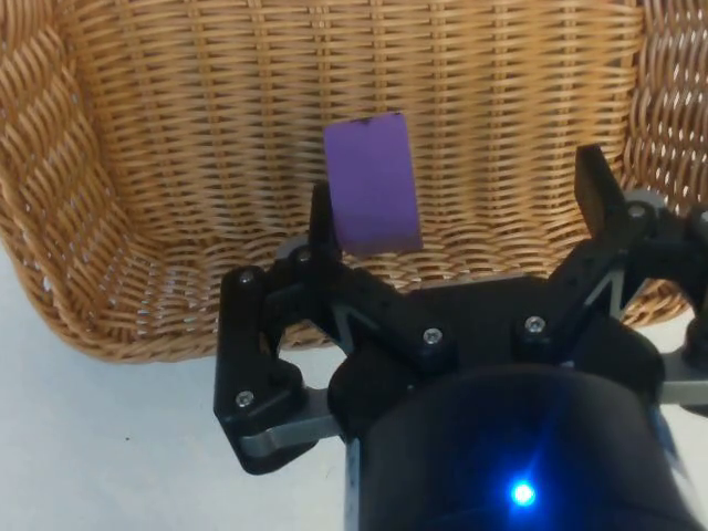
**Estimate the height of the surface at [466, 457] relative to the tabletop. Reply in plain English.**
It's 21.8 centimeters up.

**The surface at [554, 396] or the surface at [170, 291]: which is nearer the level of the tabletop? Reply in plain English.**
The surface at [170, 291] is lower.

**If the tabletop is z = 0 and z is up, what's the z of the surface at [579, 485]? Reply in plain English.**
It's 22.5 centimeters up.

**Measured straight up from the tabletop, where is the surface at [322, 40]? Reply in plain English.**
It's 0.0 centimeters up.

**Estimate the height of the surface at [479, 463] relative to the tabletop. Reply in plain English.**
It's 21.9 centimeters up.

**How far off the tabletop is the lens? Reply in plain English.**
The camera is at 28.4 centimeters.

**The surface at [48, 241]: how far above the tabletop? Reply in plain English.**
It's 5.1 centimeters up.

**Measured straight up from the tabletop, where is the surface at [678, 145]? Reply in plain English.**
Its height is 3.0 centimeters.

